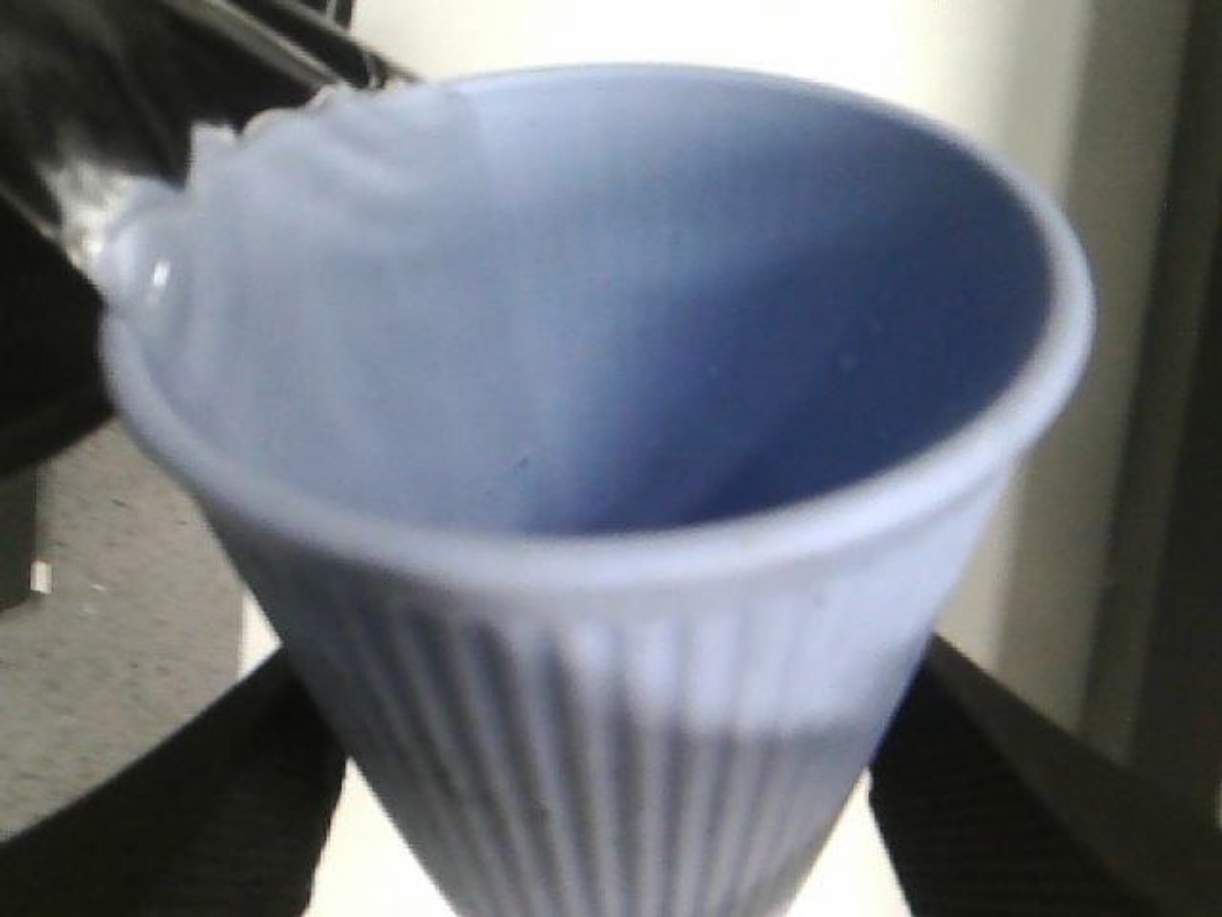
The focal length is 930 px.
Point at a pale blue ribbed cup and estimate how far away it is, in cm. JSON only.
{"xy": [596, 447], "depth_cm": 13.2}
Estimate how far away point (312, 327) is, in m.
0.099
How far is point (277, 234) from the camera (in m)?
0.094
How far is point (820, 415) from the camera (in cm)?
11.4
